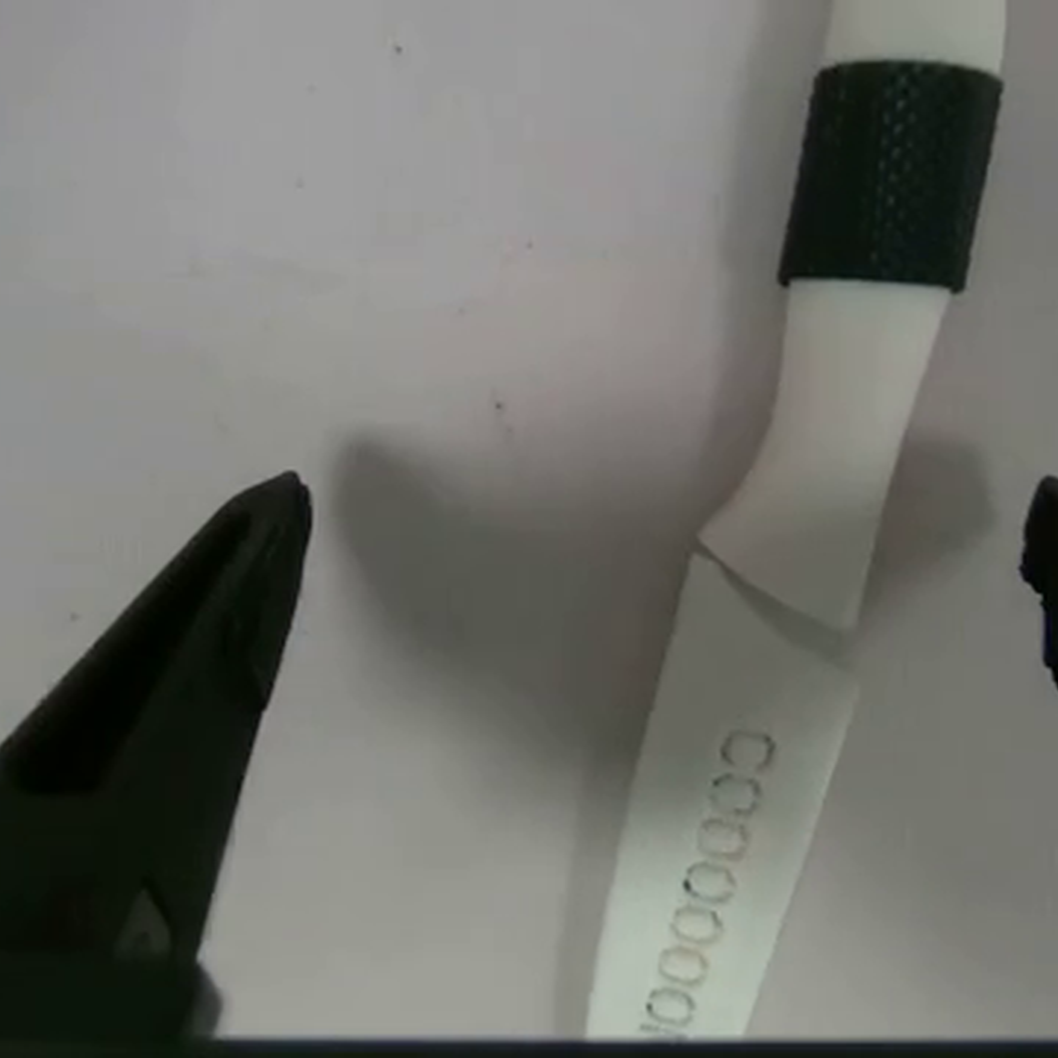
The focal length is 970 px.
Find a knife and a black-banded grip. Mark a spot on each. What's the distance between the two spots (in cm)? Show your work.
Knife: pixel (862, 216), depth ~ 11.4 cm
Black-banded grip: pixel (900, 116), depth ~ 11.0 cm
Difference in the image plane ~ 1.1 cm
Depth difference = 11.4 - 11.0 = 0.4 cm
Distance = sqrt(difference in the image plane**2 + depth difference**2) = sqrt(1.1**2 + 0.4**2) = 1.2 cm
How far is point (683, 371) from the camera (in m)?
0.132
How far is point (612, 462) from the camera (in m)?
0.135
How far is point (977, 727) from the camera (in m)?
0.143
